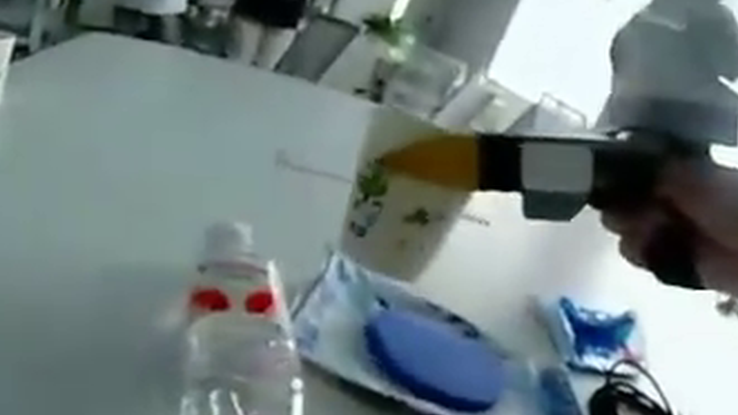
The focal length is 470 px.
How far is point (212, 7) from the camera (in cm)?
289.3
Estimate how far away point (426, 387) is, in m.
0.280
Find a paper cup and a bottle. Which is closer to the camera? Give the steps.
Paper cup: pixel (400, 219), depth ≈ 23.9 cm
Bottle: pixel (241, 400), depth ≈ 18.5 cm
Comparison: 18.5 < 23.9
Answer: bottle
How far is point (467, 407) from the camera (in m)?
0.281
